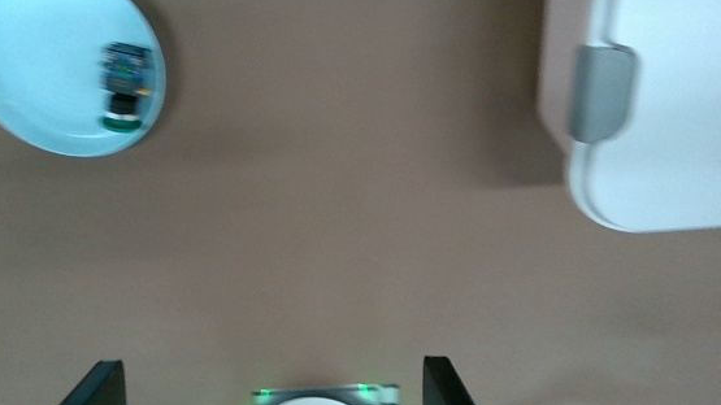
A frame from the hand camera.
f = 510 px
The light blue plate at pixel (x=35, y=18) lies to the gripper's left.
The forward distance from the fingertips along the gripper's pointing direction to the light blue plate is 31.0 centimetres.
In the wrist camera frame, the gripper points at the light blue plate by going up.
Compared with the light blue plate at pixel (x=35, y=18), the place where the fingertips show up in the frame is lower.
